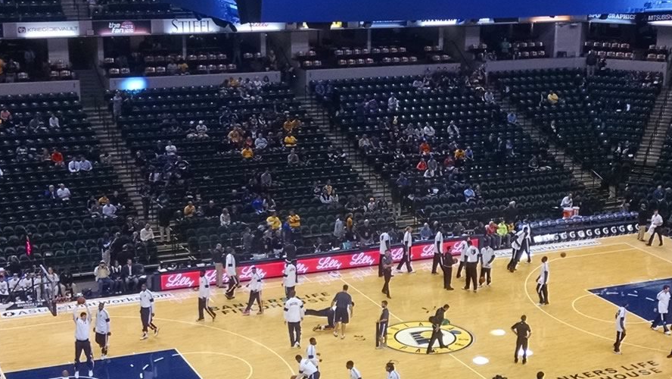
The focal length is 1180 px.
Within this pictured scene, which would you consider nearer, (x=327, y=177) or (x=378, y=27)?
(x=327, y=177)

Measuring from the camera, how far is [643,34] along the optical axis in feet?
161

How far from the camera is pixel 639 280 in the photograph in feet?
107

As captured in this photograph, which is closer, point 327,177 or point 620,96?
point 327,177

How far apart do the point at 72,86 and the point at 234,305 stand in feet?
42.9

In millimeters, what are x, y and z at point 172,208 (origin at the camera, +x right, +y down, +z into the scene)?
(-4728, 586, 34767)

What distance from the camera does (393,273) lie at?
33630 millimetres

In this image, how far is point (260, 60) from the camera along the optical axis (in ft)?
144

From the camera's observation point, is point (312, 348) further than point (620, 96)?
No

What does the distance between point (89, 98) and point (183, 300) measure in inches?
465

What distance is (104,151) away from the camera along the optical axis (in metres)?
37.7

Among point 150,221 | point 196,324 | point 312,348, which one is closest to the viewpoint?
point 312,348

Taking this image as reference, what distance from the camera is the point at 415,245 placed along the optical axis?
1359 inches

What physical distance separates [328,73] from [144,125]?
831 centimetres

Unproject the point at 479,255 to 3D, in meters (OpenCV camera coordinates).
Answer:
(3.82, 1.76, 31.28)

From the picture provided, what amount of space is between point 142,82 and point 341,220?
34.0 feet

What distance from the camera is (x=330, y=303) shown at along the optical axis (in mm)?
30543

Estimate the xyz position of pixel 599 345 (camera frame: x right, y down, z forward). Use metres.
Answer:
(6.15, 3.61, 27.09)

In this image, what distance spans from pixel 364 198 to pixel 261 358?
1154 centimetres

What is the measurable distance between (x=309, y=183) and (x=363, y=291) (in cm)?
652

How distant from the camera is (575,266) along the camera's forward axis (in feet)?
112

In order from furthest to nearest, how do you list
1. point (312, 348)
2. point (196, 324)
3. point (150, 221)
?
1. point (150, 221)
2. point (196, 324)
3. point (312, 348)

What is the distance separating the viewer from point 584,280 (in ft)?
107
